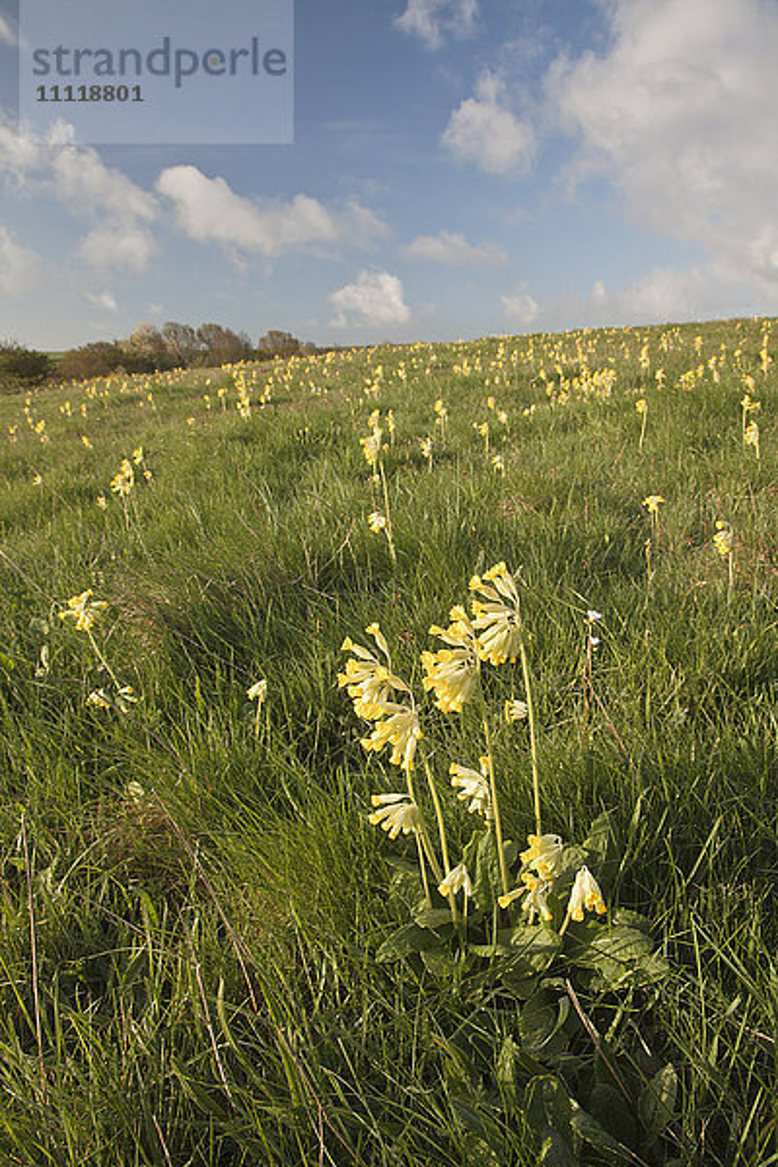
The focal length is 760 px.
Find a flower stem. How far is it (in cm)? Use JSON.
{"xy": [531, 734], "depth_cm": 40.2}
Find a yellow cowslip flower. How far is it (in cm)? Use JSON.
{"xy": [454, 664], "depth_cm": 38.8}
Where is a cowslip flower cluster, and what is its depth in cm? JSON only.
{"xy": [382, 701], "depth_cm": 40.1}
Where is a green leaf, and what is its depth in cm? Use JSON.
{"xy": [609, 950], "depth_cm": 41.7}
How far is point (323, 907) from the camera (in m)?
0.477
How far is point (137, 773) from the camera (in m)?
0.625
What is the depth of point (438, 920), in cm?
43.5
